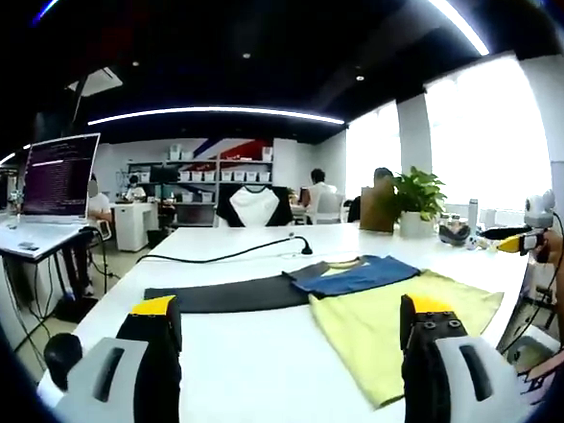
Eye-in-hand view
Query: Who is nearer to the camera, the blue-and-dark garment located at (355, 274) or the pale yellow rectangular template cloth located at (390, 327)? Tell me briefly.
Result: The pale yellow rectangular template cloth is nearer the lens.
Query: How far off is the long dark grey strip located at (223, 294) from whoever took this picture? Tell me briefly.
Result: It's about 14.1in away.
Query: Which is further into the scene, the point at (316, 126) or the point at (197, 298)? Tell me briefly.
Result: My answer is the point at (316, 126).
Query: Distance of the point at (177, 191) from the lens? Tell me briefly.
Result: 193.1in, roughly.
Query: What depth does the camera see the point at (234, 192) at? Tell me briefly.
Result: Depth: 49.8in.
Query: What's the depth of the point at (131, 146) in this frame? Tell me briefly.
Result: 174.7in from the camera.
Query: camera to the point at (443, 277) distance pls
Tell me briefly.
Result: Around 14.0in.
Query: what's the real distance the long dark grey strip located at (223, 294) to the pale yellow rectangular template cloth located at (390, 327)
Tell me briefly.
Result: The distance is about 11.9in.
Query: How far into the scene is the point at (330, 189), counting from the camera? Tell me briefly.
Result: The camera is 112.1in from the point at (330, 189).
